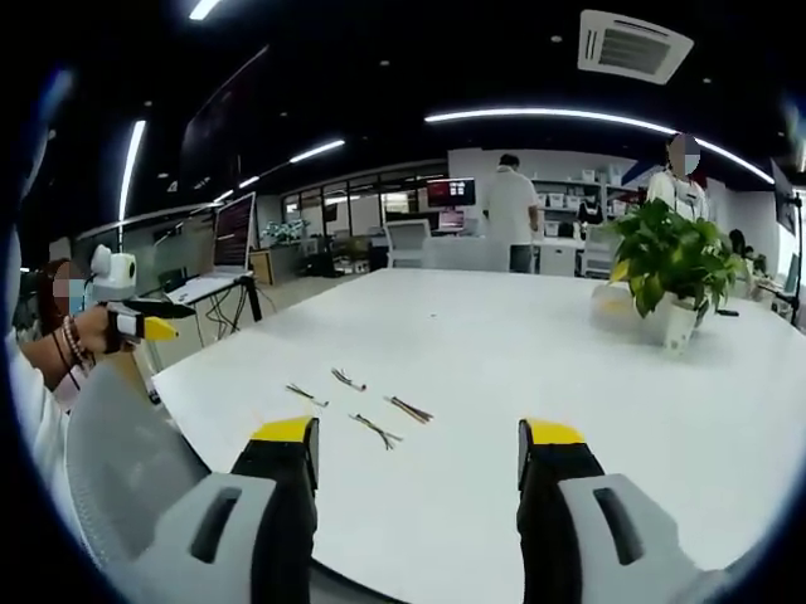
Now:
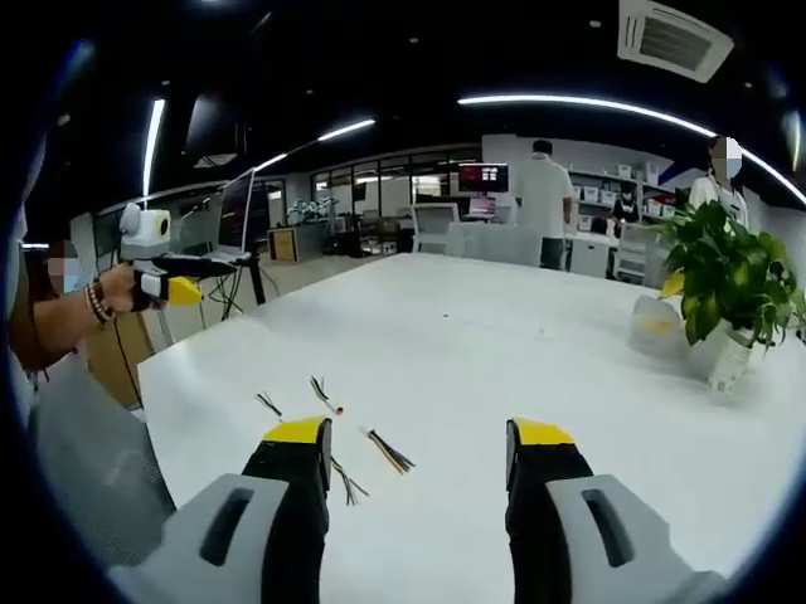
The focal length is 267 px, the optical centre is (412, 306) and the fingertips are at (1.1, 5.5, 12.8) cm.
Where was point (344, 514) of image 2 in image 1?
[377, 460]
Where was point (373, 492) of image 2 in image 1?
[404, 439]
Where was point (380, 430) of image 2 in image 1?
[399, 397]
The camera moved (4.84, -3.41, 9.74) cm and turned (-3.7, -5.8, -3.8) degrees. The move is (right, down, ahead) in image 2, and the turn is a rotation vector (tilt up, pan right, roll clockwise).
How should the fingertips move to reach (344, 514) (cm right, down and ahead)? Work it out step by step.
Match in image 1: (377, 460)
Lens distortion: too large to triangulate
Depth ≈ 18.3 cm
Right of the camera ≈ -6.2 cm
Down from the camera ≈ 19.0 cm
From the fingertips = (right, down, depth) - fingertips = (-6.2, 19.0, 18.3) - (1.1, 5.5, 12.8) = (-7.3, 13.5, 5.5) cm
Would the fingertips close on that exact spot? no
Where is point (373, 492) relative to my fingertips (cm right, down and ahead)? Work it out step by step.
Match in image 1: (404, 439)
Lens distortion: too large to triangulate
Depth ≈ 20.9 cm
Right of the camera ≈ -3.8 cm
Down from the camera ≈ 18.0 cm
From the fingertips = (right, down, depth) - fingertips = (-3.8, 18.0, 20.9) - (1.1, 5.5, 12.8) = (-4.9, 12.5, 8.1) cm
Would the fingertips close on that exact spot? no
